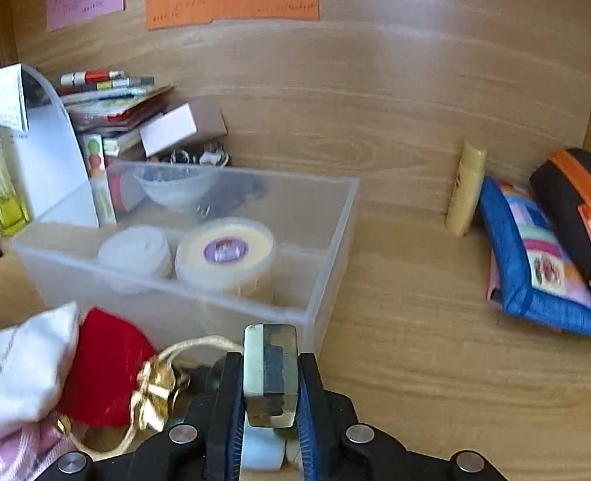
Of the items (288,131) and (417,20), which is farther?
(288,131)

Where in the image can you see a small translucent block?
[270,383]

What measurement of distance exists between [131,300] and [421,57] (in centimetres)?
35.0

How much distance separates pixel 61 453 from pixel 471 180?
1.324 ft

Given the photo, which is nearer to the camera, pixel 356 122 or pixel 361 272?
pixel 361 272

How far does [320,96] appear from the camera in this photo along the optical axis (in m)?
0.38

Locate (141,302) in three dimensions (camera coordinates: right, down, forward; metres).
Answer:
(-0.096, 0.038, 0.207)

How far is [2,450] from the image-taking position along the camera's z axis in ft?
0.41

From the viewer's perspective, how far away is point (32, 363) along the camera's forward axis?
0.513 feet

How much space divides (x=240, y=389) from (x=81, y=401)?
0.451 ft

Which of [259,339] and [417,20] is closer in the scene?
[259,339]

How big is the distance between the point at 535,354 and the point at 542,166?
0.20 metres

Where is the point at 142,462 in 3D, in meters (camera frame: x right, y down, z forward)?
(-0.031, 0.045, 0.058)

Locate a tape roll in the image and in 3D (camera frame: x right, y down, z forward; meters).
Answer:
(224, 253), at (-0.045, 0.008, 0.228)

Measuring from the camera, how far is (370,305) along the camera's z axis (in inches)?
11.22

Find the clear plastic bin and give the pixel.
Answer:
(329,262)

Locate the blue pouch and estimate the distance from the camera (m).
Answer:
[546, 262], 0.235 m

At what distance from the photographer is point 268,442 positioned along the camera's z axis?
0.17 meters

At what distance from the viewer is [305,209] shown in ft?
1.05

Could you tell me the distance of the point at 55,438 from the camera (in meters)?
0.15

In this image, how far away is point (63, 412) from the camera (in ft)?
0.52
